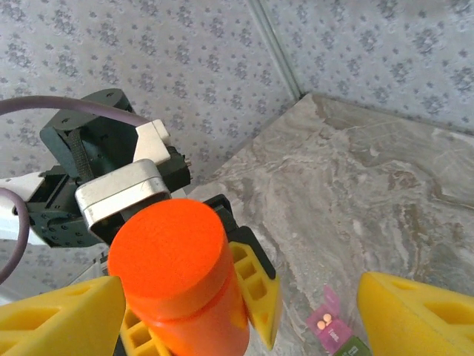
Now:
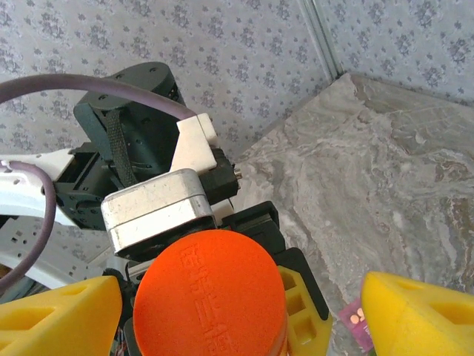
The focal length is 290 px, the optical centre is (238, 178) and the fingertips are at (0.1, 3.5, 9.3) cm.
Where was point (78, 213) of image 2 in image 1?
[49, 231]
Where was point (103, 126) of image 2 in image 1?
[67, 145]
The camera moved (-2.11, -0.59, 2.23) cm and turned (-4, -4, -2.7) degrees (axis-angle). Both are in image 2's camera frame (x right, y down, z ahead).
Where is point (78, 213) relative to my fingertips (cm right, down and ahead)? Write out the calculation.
In image 1: (49, 231)
Lens distortion: too large to triangulate
Depth ~ 25.6 cm
Right of the camera = (x - centre x) * depth / focal length = (78 - 238) * 25.6 / 290 = -14.1 cm
Down from the camera = (y - centre y) * depth / focal length = (213 - 178) * 25.6 / 290 = 3.1 cm
Offset = (right, down, depth) - fingertips = (-14.1, 3.1, 25.6) - (0.1, 3.5, 9.3) = (-14.2, -0.4, 16.3) cm
Would closing now pinch that exact spot? no
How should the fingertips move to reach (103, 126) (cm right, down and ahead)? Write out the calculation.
In image 1: (67, 145)
Lens distortion: small
Without the rotation = (67, 145) rotated by (4, 4, 2.7) degrees = (94, 119)
Shift in x = 94 - 103 = -9 px, too small to triangulate
Depth ~ 18.9 cm
Right of the camera = (x - centre x) * depth / focal length = (103 - 238) * 18.9 / 290 = -8.8 cm
Down from the camera = (y - centre y) * depth / focal length = (126 - 178) * 18.9 / 290 = -3.4 cm
Offset = (right, down, depth) - fingertips = (-8.8, -3.4, 18.9) - (0.1, 3.5, 9.3) = (-8.9, -6.9, 9.6) cm
Would closing now pinch that exact spot? no
